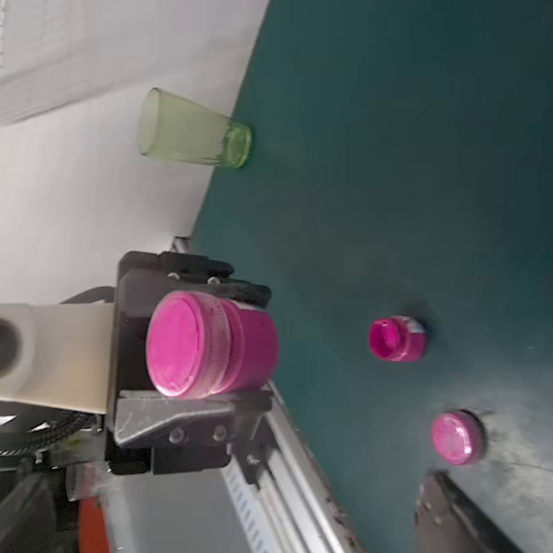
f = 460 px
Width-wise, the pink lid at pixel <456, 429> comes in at 3.5 centimeters.
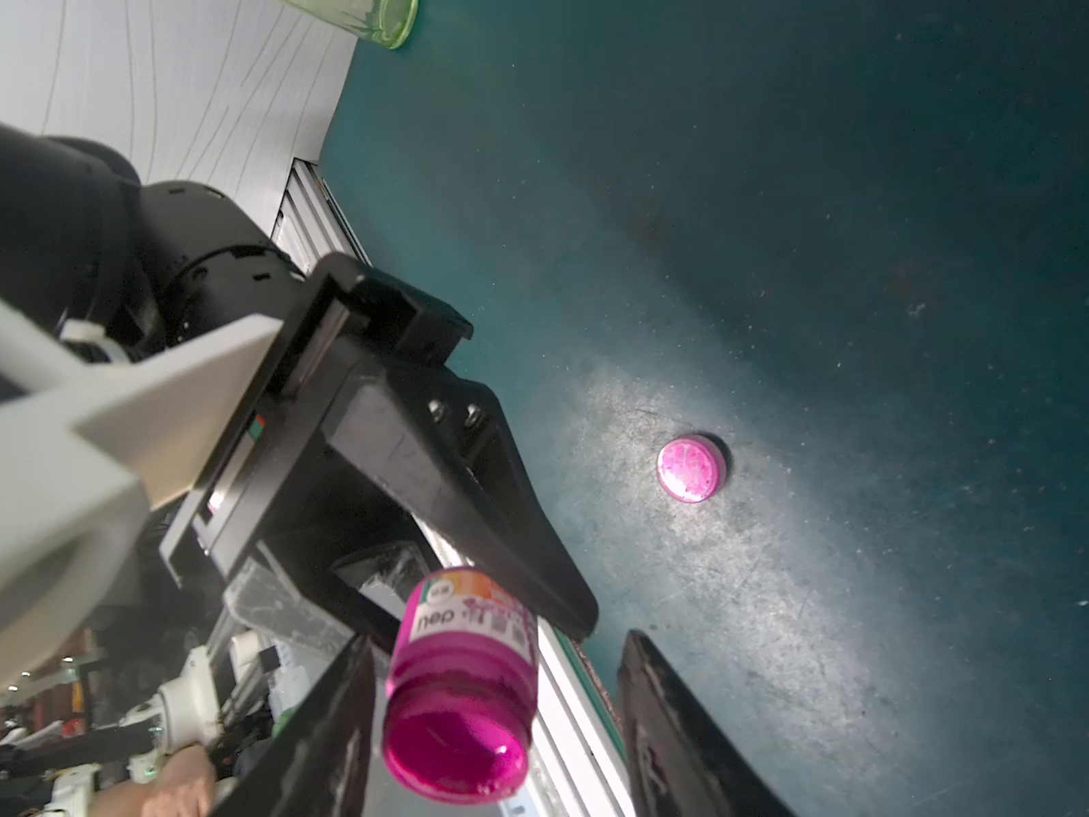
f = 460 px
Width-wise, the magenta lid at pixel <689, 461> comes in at 3.6 centimeters.
